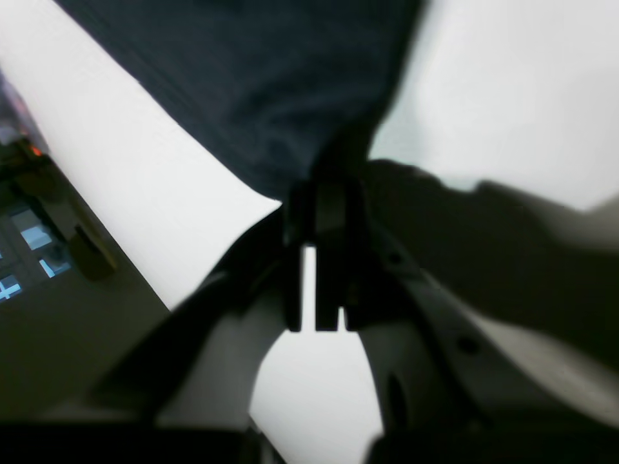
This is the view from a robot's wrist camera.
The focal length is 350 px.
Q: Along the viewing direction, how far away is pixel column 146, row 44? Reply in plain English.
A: 17.7 cm from the camera.
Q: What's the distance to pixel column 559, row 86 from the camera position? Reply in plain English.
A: 6.0 cm or so.
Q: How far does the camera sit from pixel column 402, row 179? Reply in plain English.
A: Approximately 10.0 cm.
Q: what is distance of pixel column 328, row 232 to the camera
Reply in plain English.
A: Its depth is about 8.7 cm.
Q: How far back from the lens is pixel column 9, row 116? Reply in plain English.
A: About 70.0 cm.
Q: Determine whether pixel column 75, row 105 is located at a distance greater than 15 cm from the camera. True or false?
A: true
